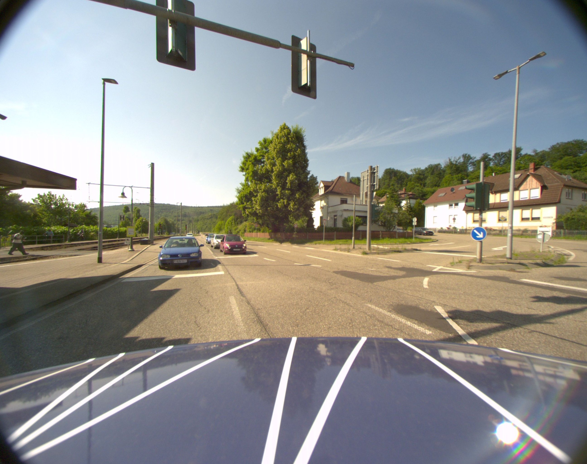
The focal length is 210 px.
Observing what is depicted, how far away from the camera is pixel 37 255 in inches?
612

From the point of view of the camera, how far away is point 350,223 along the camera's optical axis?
26498 millimetres

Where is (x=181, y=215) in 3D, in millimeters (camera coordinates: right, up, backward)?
(-33106, 5494, -60282)

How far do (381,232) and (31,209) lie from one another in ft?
169

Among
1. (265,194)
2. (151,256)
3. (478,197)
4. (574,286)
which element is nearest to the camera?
(574,286)

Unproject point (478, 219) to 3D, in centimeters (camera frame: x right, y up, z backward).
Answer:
(3411, 281, -3827)

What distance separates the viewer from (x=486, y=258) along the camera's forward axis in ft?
41.1

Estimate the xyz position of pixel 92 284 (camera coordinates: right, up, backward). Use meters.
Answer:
(-6.37, -1.59, -6.49)

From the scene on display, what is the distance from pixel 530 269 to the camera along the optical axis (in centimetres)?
846

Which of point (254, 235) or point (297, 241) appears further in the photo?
point (254, 235)

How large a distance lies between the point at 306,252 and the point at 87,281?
13001 mm

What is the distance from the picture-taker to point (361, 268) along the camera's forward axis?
9.49 meters

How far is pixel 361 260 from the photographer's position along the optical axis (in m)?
12.3

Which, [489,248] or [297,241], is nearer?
[489,248]

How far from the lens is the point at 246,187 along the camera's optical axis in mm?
30201

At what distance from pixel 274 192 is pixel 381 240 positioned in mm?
15402

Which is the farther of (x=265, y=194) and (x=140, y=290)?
(x=265, y=194)

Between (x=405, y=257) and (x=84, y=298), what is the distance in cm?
1479

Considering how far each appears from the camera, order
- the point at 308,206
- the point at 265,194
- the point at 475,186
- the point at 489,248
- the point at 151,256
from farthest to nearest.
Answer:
the point at 475,186 > the point at 308,206 > the point at 265,194 > the point at 489,248 > the point at 151,256

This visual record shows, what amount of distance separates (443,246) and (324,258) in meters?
16.1

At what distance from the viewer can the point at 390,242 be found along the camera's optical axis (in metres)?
23.5

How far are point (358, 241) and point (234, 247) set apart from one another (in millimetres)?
16173

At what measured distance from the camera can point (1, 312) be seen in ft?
14.2
